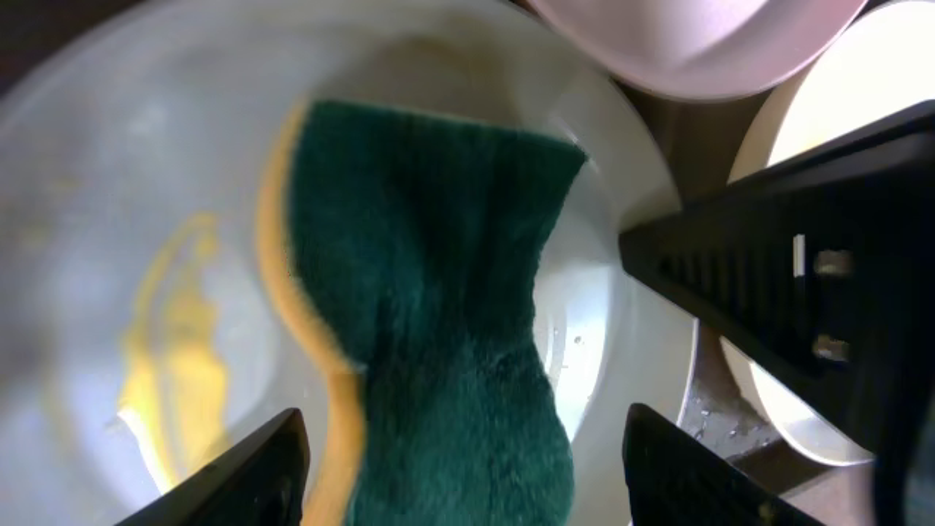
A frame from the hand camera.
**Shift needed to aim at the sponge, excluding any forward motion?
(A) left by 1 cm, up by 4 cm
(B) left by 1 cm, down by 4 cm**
(A) left by 1 cm, up by 4 cm

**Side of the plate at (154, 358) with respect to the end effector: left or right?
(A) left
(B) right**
(A) left

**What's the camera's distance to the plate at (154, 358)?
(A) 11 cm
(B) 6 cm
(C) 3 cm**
(A) 11 cm

